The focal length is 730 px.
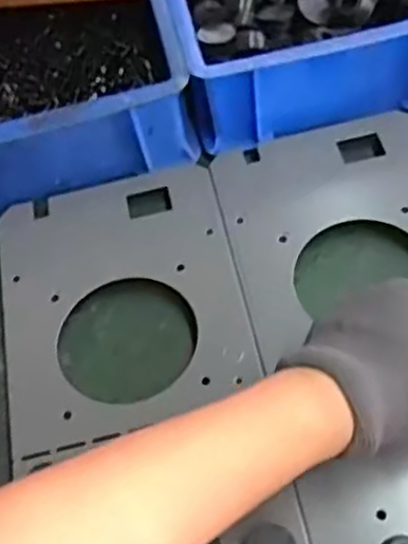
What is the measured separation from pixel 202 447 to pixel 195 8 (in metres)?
0.32

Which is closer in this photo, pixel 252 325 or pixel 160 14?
pixel 252 325

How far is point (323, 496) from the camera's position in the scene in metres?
0.38

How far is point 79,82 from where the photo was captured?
21.38 inches

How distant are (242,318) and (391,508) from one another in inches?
5.49

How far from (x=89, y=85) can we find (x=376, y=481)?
1.130 feet

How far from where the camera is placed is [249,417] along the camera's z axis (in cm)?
32.1

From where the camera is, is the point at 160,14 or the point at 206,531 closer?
the point at 206,531

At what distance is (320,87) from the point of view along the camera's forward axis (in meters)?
0.50

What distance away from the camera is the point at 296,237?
18.55 inches

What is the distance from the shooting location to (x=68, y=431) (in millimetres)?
417

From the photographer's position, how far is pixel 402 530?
1.205 ft

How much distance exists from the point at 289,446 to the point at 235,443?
1.01 inches

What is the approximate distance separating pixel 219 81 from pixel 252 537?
276 mm

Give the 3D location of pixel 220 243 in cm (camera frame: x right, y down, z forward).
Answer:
(1.1, -1.8, 47.5)

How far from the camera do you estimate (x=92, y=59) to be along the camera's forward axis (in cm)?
54.0

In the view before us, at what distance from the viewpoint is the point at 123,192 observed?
1.671 ft

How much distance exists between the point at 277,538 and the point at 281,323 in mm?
128

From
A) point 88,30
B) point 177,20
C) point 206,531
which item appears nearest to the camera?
point 206,531

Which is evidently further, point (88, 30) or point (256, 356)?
point (88, 30)

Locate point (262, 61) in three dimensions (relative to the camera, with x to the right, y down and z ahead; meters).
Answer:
(0.038, -0.133, 0.464)

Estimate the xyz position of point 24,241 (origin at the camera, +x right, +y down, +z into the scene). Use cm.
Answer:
(-12.1, -2.0, 49.9)

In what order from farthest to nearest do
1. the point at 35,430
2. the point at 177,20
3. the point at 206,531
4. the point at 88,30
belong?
the point at 88,30, the point at 177,20, the point at 35,430, the point at 206,531
